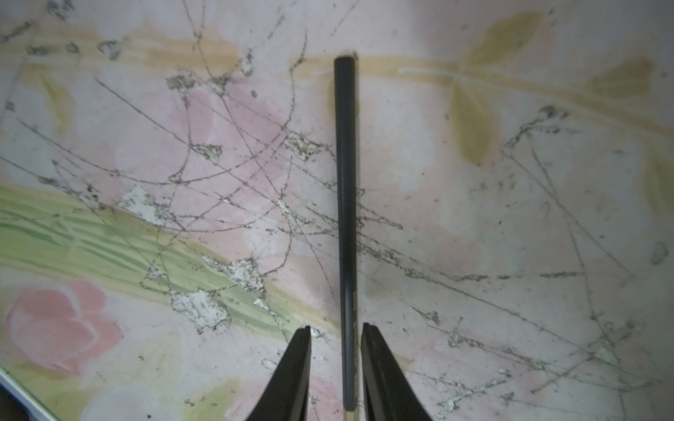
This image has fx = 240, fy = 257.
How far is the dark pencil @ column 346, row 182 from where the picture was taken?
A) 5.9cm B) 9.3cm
B)
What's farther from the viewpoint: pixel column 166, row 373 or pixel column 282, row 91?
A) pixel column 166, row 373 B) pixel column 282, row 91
A)
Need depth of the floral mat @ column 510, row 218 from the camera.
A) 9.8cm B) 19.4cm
A)
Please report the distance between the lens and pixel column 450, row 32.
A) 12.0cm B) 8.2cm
B)
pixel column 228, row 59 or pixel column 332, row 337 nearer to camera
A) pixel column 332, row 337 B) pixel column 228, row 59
B)
